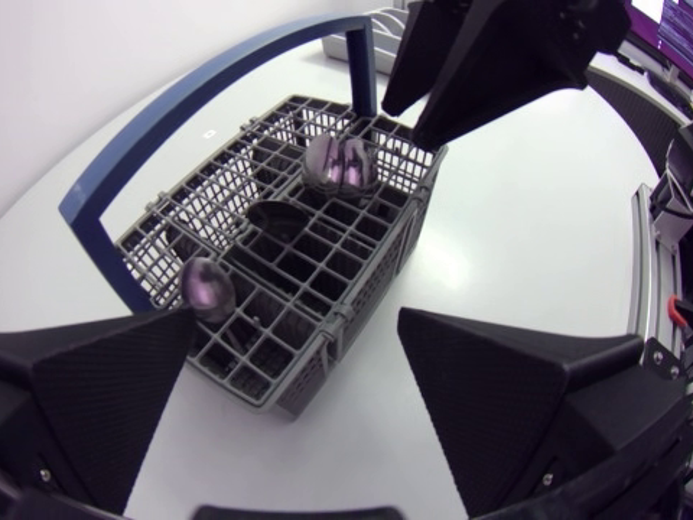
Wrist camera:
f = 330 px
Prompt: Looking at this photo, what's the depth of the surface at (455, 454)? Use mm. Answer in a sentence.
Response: The surface at (455, 454) sits 75 mm from the camera.

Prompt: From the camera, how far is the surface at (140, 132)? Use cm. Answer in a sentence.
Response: The range from the camera to the surface at (140, 132) is 8.9 cm.

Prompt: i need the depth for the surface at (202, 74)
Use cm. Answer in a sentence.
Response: The surface at (202, 74) sits 10.2 cm from the camera.

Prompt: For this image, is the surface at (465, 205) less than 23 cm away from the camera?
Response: no

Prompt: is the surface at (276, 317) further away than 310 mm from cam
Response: no

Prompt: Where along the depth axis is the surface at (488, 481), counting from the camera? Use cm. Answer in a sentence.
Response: The surface at (488, 481) sits 5.9 cm from the camera.

